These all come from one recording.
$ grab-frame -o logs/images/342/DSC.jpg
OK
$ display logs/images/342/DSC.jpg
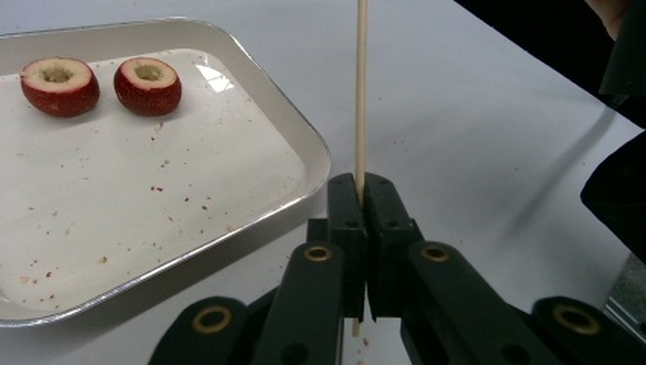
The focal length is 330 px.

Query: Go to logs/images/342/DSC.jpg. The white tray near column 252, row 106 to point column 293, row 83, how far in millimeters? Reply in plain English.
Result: Measured point to point, the white tray near column 252, row 106 and point column 293, row 83 are 44 millimetres apart.
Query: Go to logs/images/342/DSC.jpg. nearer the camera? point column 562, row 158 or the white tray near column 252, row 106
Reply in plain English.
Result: Comparing how far point column 562, row 158 and the white tray near column 252, row 106 are from the camera, the nearer is the white tray near column 252, row 106.
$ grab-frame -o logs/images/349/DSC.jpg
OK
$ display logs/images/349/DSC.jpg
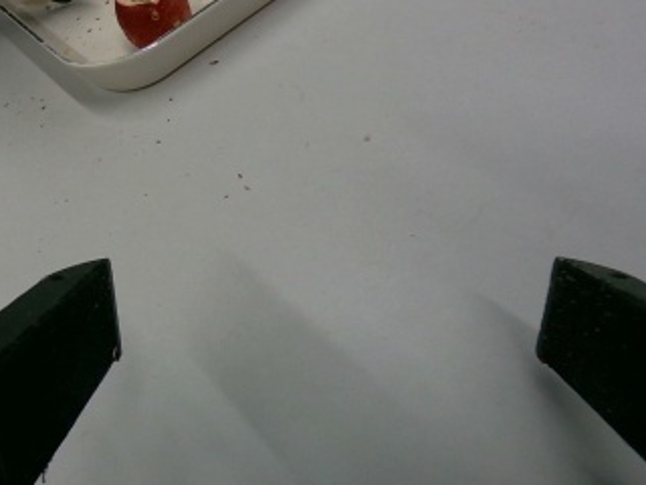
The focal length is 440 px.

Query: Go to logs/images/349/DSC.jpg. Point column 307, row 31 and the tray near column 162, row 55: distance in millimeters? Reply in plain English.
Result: From point column 307, row 31 to the tray near column 162, row 55 it is 61 millimetres.
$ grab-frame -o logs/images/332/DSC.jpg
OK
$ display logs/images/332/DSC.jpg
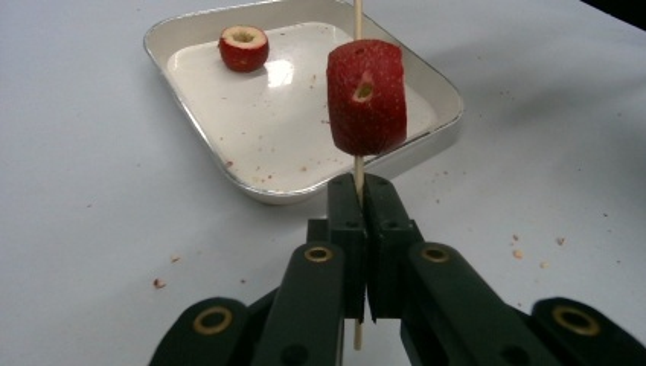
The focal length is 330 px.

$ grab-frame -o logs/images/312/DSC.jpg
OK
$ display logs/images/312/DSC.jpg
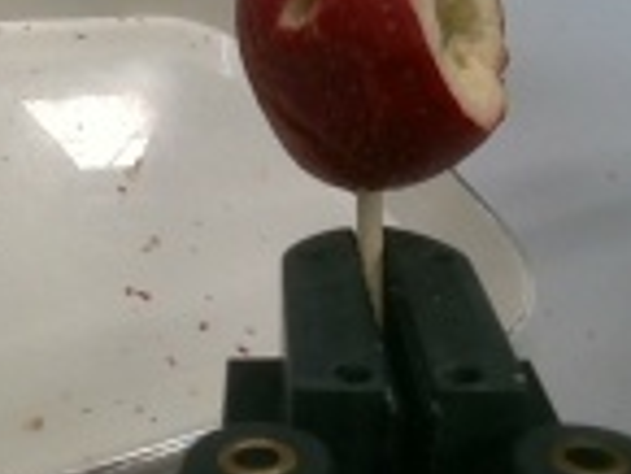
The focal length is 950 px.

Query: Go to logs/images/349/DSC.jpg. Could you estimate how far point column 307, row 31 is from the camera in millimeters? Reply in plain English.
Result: The z-distance from the camera to point column 307, row 31 is 184 millimetres.
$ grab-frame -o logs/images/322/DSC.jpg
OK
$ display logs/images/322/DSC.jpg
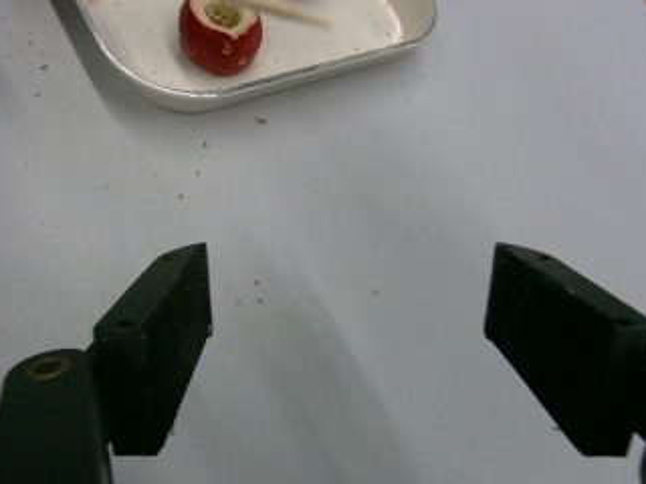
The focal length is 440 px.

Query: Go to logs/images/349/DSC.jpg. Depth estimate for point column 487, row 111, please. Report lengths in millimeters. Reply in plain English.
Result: Point column 487, row 111 lies at roughly 148 millimetres from the camera.
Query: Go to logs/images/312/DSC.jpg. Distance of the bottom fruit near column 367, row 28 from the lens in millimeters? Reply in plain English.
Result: The estimated depth of the bottom fruit near column 367, row 28 from the camera is 84 millimetres.
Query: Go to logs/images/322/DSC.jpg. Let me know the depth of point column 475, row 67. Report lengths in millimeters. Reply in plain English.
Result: The depth at point column 475, row 67 is 230 millimetres.
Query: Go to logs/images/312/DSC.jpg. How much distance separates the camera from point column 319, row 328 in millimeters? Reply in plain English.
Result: The depth of point column 319, row 328 is 87 millimetres.
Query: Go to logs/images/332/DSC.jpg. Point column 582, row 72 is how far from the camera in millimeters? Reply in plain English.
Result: The picture puts point column 582, row 72 at a depth of 284 millimetres.
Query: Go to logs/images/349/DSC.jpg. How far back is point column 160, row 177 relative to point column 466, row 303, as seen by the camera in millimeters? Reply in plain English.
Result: The range offset of point column 160, row 177 beyond point column 466, row 303 is 36 millimetres.
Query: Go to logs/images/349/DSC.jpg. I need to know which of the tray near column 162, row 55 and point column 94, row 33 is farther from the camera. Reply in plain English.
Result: Seen from the camera, of the tray near column 162, row 55 and point column 94, row 33 the further one is point column 94, row 33.
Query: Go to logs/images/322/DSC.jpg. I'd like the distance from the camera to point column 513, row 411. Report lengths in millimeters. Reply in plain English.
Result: The range from the camera to point column 513, row 411 is 166 millimetres.
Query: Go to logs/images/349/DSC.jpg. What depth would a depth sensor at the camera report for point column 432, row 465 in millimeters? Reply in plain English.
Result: The z-distance from the camera to point column 432, row 465 is 97 millimetres.
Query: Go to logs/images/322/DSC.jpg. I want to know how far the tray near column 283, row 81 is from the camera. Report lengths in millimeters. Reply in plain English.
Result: The depth at the tray near column 283, row 81 is 159 millimetres.
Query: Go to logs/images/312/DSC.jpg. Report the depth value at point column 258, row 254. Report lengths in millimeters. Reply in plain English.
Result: Seen from the camera, point column 258, row 254 lies at a depth of 207 millimetres.
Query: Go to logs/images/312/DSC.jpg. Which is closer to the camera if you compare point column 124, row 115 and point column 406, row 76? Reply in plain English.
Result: Between point column 406, row 76 and point column 124, row 115, the nearer to the camera turns out to be point column 406, row 76.
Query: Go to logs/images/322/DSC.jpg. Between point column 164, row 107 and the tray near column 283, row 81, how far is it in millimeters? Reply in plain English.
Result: From the tray near column 283, row 81 to point column 164, row 107 it is 44 millimetres.
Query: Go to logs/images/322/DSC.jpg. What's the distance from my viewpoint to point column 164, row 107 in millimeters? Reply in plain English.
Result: Relative to the camera, point column 164, row 107 sits at a depth of 156 millimetres.
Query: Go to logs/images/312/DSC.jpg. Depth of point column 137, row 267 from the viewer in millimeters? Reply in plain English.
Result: The distance from the camera to point column 137, row 267 is 191 millimetres.
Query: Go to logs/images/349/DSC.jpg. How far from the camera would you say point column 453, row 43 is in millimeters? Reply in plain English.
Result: The distance between the lens and point column 453, row 43 is 168 millimetres.
